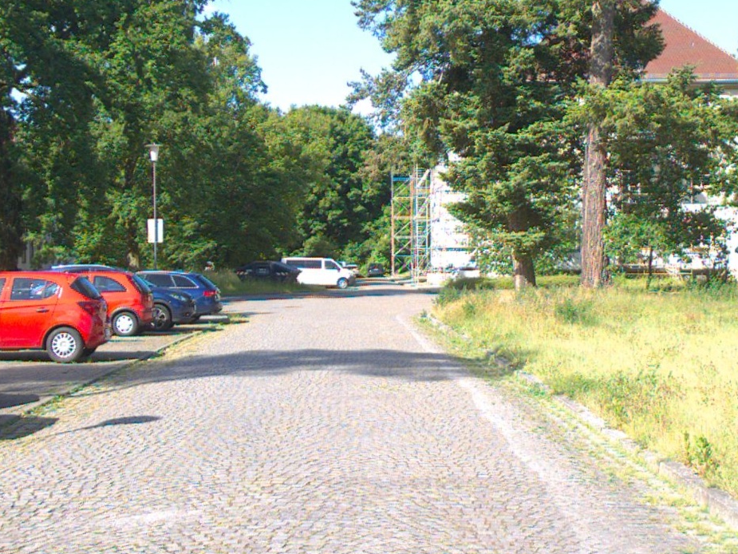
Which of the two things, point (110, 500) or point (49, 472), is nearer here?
point (110, 500)

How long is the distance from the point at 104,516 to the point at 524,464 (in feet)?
11.4

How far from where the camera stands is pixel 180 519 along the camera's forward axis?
8.30 meters

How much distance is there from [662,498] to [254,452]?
3.51 m

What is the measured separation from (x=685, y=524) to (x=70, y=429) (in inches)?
272

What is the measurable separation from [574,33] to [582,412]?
35.0 meters

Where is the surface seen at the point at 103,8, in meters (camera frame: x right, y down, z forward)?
(-10.68, -10.30, 51.86)

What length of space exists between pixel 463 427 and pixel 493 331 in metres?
13.5

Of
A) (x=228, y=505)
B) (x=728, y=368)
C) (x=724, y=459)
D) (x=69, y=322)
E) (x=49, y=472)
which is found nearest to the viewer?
(x=228, y=505)

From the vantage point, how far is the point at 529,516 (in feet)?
26.9

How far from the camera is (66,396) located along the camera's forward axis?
16761mm

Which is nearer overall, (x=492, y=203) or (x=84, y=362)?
(x=84, y=362)

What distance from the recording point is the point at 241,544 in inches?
291

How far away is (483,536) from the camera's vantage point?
754 cm

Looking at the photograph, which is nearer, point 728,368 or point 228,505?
point 228,505

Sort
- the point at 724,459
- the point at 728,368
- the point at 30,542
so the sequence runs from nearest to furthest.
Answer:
the point at 30,542, the point at 724,459, the point at 728,368

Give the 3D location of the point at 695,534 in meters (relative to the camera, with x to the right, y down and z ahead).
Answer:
(2.02, 1.52, 7.95)

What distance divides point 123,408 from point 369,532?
7.60 meters

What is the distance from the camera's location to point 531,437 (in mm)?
11852

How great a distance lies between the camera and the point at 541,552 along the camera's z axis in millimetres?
7118

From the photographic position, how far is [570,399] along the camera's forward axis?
47.7 ft

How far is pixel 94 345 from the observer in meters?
22.0

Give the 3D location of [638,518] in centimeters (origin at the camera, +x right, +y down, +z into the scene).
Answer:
(174, 148, 828)
